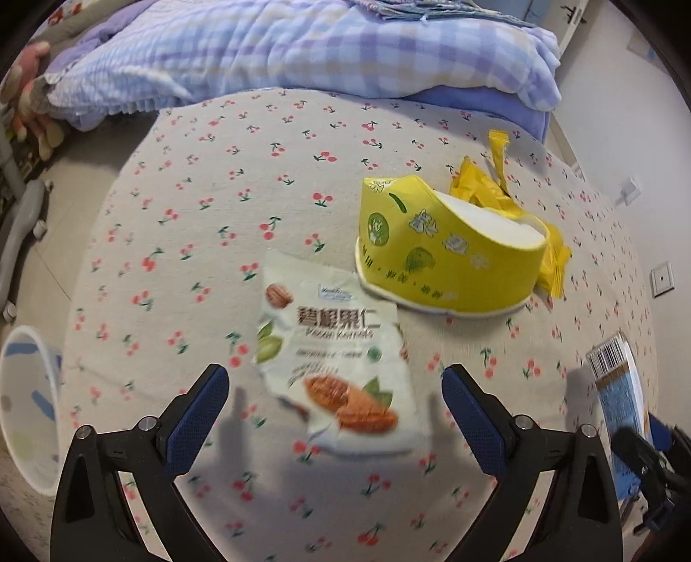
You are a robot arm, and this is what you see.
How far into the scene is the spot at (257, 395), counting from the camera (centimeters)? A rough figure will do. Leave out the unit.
13
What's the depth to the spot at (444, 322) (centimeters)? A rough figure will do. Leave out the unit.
15
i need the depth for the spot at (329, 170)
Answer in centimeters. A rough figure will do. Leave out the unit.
19
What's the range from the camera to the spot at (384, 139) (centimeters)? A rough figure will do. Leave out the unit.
21
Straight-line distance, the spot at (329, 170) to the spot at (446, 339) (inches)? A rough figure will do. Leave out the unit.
6
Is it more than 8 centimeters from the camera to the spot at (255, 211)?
yes
